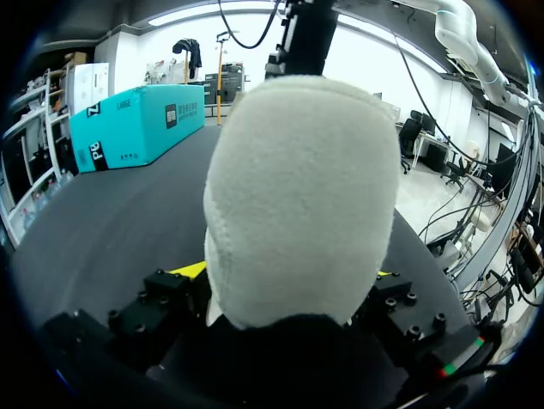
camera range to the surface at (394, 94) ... 2.471 m
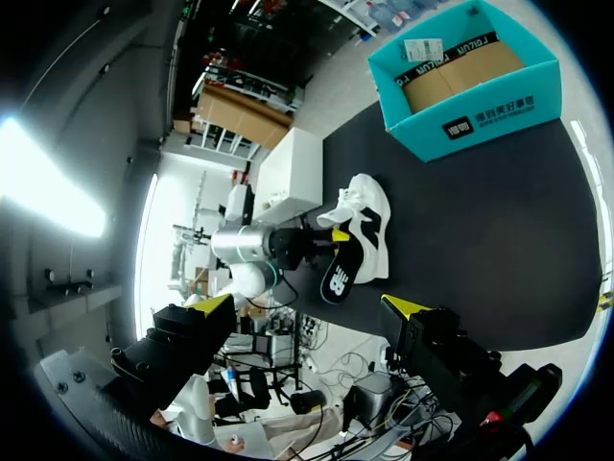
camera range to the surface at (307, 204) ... 0.738 m
